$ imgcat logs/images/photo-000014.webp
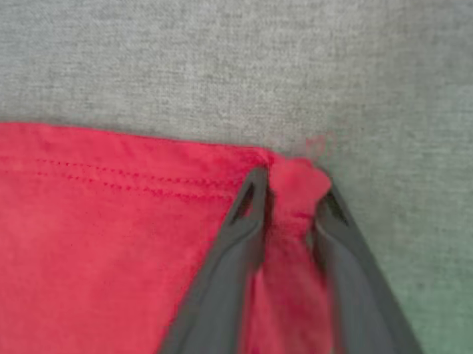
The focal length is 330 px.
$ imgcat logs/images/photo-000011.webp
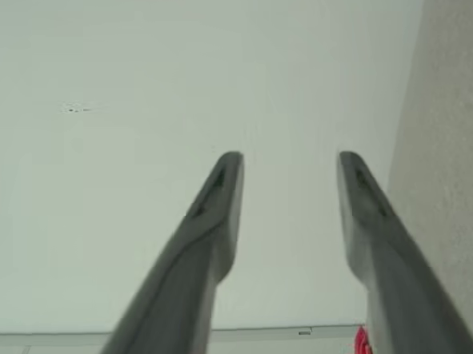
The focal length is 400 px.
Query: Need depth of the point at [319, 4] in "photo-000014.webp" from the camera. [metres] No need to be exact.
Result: It's 0.09 m away.
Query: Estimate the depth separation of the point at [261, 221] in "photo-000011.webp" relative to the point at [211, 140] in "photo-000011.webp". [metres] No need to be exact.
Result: by 0.14 m
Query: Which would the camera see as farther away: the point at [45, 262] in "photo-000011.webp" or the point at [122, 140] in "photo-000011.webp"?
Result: The farther one is the point at [45, 262] in "photo-000011.webp".
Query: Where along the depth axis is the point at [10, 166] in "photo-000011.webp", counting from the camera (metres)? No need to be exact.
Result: Its depth is about 0.80 m.
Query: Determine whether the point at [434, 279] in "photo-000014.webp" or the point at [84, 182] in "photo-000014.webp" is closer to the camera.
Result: The point at [434, 279] in "photo-000014.webp" is closer to the camera.
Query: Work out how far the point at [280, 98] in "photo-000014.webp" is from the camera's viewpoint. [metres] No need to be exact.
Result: Roughly 0.09 m from the viewpoint.
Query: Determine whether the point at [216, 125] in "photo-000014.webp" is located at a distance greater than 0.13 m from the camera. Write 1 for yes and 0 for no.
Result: 0
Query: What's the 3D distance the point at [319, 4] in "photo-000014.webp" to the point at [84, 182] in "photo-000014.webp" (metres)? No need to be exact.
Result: ~0.09 m
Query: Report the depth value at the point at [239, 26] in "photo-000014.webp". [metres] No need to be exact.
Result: 0.09 m.
